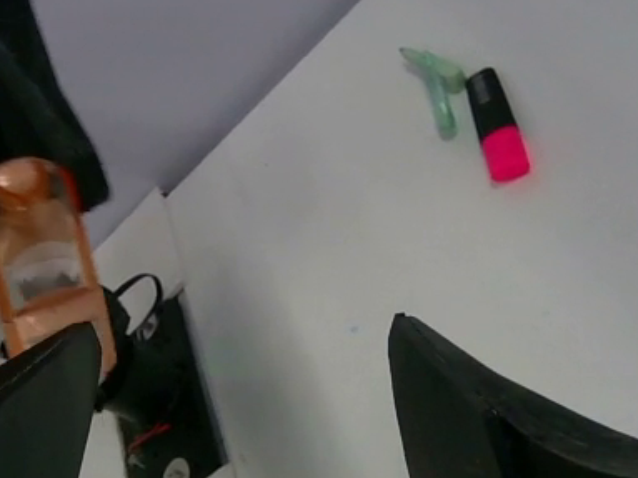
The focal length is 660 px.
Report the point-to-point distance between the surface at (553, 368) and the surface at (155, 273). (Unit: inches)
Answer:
roughly 16.5 inches
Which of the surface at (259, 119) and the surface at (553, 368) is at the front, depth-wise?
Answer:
the surface at (553, 368)
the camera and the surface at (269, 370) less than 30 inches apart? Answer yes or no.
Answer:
Yes.
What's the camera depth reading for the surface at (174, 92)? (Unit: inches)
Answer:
Its depth is about 27.8 inches.
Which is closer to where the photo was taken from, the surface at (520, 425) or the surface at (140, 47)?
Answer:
It looks like the surface at (520, 425) is nearer.
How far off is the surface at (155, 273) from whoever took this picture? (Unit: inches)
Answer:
About 26.0 inches from the camera.
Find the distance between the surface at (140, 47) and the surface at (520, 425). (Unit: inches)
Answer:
approx 25.8 inches
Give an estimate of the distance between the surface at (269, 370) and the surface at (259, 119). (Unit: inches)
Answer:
11.8 inches
